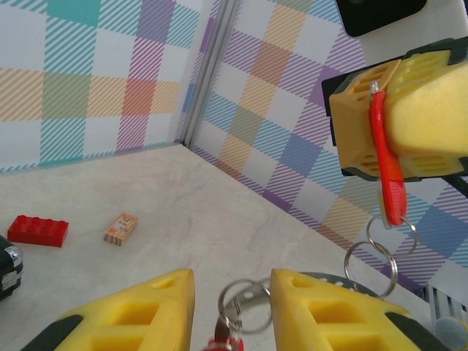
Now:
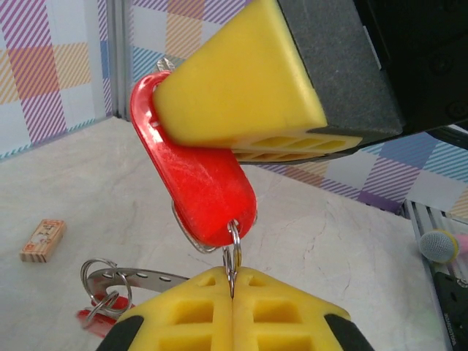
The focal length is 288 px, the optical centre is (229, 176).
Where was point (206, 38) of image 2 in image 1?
[276, 100]
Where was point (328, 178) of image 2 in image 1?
[357, 244]
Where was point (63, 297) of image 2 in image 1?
[130, 276]
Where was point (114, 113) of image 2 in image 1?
[181, 141]
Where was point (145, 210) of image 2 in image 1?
[198, 228]
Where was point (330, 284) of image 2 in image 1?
hidden
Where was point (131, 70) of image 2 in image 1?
[205, 110]
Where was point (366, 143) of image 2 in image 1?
moved
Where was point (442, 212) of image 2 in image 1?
[463, 306]
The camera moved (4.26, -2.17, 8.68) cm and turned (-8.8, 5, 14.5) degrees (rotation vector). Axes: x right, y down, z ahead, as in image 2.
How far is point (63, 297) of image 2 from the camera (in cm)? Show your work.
In image 1: (130, 276)
Lens distortion: small
Without the rotation = (130, 276) rotated by (8.8, -5, -14.5) degrees = (129, 255)
Parallax in x = 129 - 63 = 66 px
Pixels from centre = 129 - 229 = -100 px
Depth = (focal length * move right - pixels from centre * move ahead) / parallax = (288 * 4.26 - (-100) * 8.68) / 66 = (1226.88 - (-868)) / 66 = 2094.88 / 66 = 31.7 cm
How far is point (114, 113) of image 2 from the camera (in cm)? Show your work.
In image 1: (181, 141)
Lens distortion: small
Without the rotation = (181, 141) rotated by (8.8, -5, -14.5) degrees = (140, 111)
Parallax in x = 140 - 114 = 26 px
Pixels from centre = 140 - 229 = -89 px
Depth = (focal length * move right - pixels from centre * move ahead) / parallax = (288 * 4.26 - (-89) * 8.68) / 26 = (1226.88 - (-772.52)) / 26 = 1999.4 / 26 = 76.9 cm
